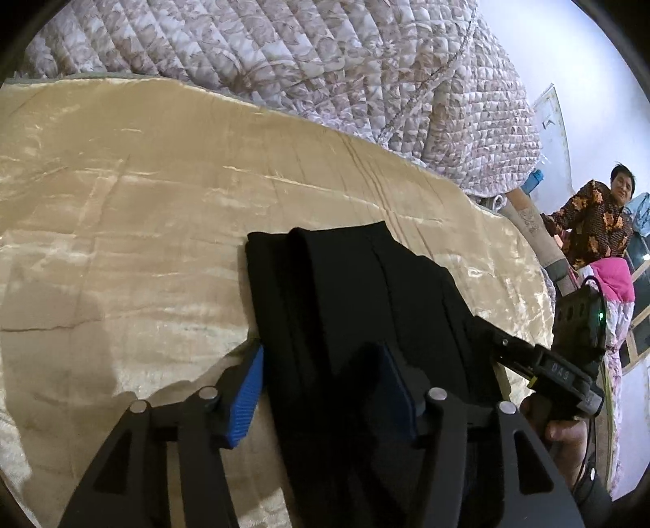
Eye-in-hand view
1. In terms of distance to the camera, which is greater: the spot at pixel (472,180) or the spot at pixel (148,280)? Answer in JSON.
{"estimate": "spot at pixel (472,180)"}
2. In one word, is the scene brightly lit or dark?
Bright
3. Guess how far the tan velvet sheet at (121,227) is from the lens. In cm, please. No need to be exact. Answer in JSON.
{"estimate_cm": 11}
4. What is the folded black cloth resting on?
The folded black cloth is on top of a shiny tan sheet.
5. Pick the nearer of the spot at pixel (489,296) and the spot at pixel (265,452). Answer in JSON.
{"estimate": "spot at pixel (265,452)"}
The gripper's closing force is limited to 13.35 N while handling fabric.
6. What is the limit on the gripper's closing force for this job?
13.35 N
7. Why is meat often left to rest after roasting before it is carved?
So it keeps more of its juices
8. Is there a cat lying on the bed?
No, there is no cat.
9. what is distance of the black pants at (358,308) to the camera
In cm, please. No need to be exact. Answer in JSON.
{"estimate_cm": 14}
